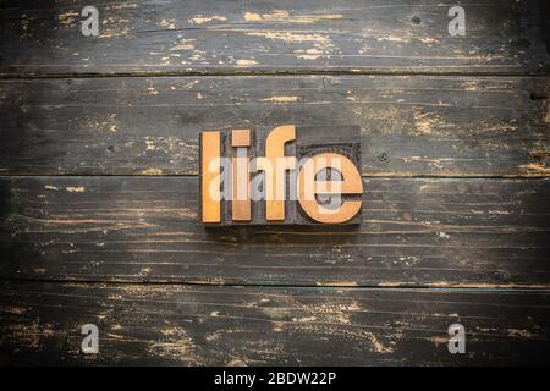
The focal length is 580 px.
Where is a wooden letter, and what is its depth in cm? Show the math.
Location: (276, 170)
Edges: (271, 219), (280, 126)
Apparent size = sqrt((280 - 271)**2 + (219 - 126)**2) = 93 px
Physical size ~ 4.8 cm
Depth = focal length * physical size / apparent size = 580 * 4.8 / 93 = 29.9 cm
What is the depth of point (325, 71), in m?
0.315
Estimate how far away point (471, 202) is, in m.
0.309
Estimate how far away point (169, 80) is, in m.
0.318
